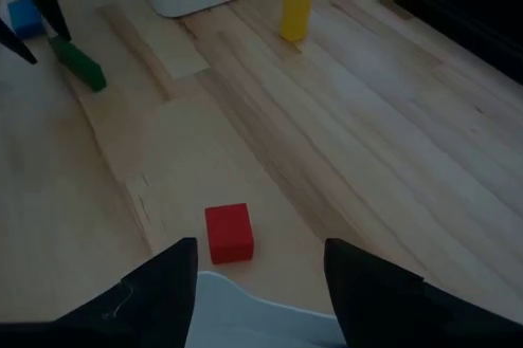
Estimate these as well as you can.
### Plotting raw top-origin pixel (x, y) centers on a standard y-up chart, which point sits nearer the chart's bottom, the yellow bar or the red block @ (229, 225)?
the yellow bar

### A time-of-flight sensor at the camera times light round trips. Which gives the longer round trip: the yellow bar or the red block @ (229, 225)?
the yellow bar

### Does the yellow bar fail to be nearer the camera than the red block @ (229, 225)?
yes

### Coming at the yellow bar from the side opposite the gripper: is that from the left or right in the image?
right

